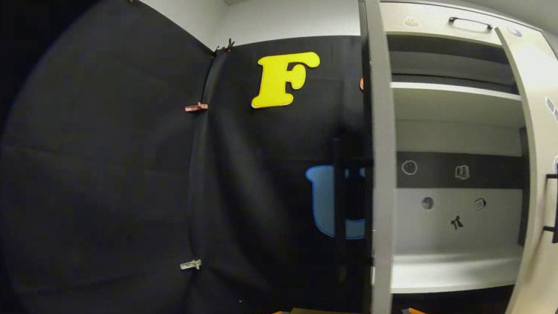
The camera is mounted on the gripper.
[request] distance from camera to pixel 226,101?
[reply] 100.4 cm
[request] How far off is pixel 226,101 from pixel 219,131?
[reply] 15.1 cm
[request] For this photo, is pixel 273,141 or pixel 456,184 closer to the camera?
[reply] Pixel 456,184
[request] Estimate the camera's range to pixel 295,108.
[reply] 88.5 cm
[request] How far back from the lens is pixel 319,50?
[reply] 90.6 cm
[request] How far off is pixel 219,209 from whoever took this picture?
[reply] 92.2 cm
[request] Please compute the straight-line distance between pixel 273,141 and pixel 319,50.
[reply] 47.5 cm
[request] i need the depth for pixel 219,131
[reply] 98.3 cm
